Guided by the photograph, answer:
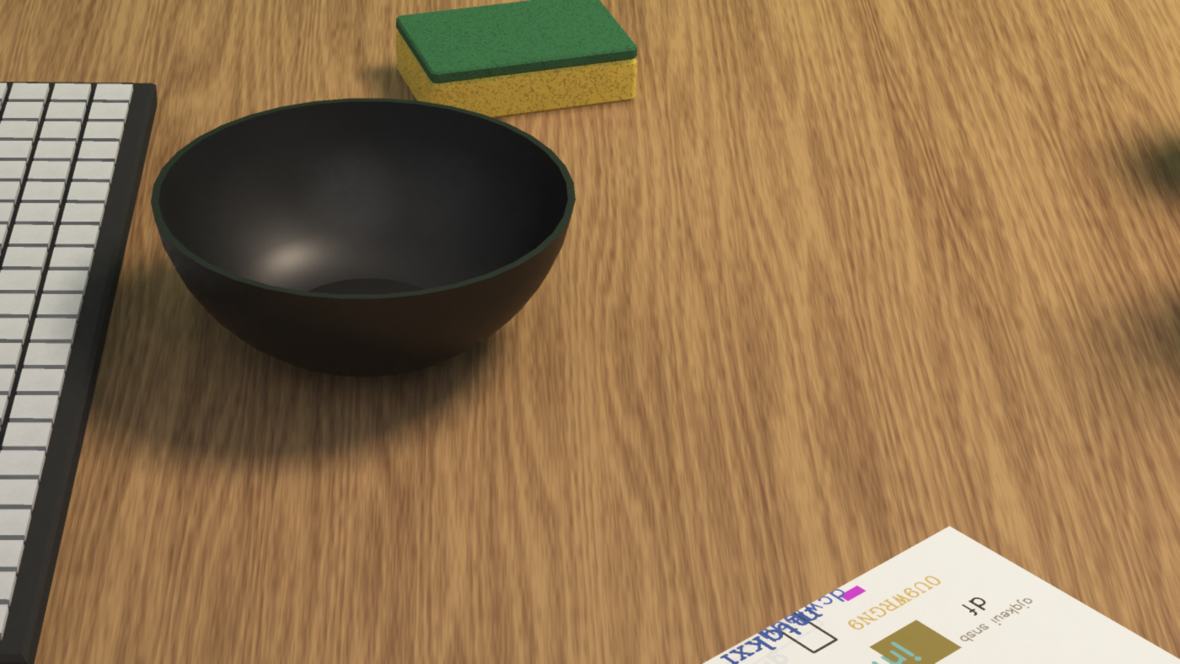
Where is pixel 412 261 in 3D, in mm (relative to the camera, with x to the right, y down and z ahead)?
(-74, -29, 1221)

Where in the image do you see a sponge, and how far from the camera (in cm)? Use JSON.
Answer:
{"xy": [517, 56], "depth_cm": 134.4}

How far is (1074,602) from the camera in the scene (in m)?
1.04

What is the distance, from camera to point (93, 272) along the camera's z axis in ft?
3.92

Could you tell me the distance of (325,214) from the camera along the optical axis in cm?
122.6

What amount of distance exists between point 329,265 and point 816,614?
296 mm

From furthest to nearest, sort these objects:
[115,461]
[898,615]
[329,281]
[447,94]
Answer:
[447,94] > [329,281] > [115,461] > [898,615]

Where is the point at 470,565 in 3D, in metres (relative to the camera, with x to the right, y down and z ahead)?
(-0.043, 0.084, 1.048)

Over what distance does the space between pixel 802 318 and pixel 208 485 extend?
0.865ft

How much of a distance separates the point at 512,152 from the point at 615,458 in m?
0.16

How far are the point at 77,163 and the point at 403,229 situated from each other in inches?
5.99

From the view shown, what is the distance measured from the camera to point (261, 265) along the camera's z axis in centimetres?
120.5

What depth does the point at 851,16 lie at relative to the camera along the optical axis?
1.46 metres

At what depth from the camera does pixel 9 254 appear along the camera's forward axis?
3.931ft

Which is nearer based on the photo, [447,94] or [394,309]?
[394,309]

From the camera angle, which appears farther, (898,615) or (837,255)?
(837,255)

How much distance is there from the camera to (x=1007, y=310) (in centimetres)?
121.2

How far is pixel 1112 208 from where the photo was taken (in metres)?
1.29
